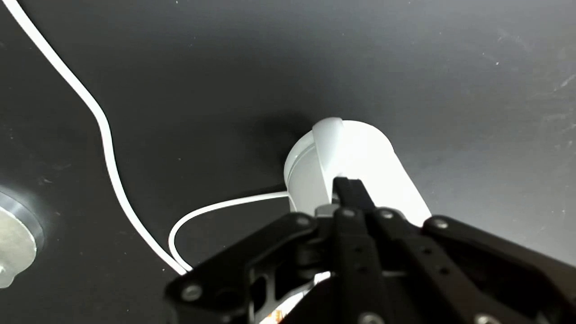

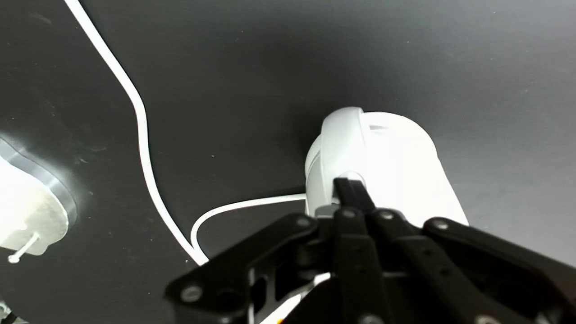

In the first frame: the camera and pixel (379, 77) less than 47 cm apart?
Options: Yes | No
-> Yes
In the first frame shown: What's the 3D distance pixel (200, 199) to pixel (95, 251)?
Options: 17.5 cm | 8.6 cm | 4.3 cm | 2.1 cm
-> 17.5 cm
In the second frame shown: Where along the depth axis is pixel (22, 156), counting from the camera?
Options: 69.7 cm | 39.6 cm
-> 39.6 cm
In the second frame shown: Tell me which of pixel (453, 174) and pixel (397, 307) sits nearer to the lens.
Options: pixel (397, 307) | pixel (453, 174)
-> pixel (397, 307)
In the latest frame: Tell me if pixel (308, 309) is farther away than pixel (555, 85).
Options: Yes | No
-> No
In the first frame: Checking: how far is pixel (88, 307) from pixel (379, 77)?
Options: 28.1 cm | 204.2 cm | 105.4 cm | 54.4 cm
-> 54.4 cm
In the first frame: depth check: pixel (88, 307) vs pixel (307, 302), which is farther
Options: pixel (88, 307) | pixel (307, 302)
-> pixel (88, 307)
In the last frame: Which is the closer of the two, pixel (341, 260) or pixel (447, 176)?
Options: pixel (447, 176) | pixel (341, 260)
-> pixel (341, 260)
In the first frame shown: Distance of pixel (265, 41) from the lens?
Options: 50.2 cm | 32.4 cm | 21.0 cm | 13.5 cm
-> 32.4 cm
